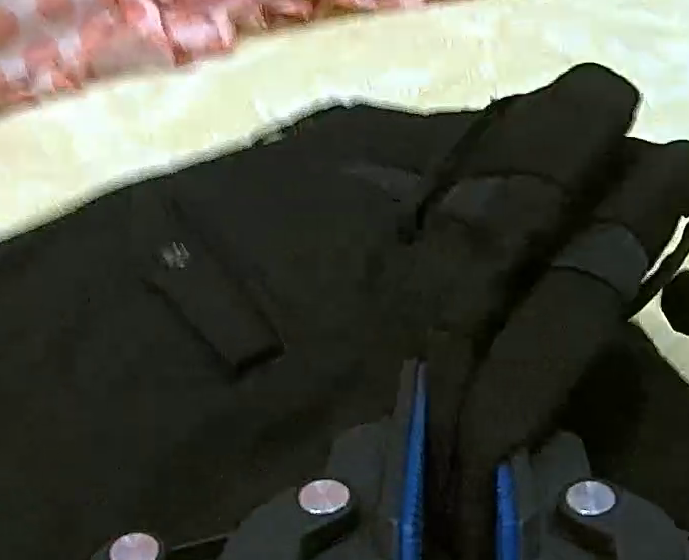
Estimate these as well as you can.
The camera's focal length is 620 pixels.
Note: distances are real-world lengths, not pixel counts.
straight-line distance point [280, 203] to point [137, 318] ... 67mm
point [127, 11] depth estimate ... 402mm
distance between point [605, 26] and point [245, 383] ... 389mm
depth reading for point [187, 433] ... 155mm
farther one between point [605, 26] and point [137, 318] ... point [605, 26]
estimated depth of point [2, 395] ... 173mm
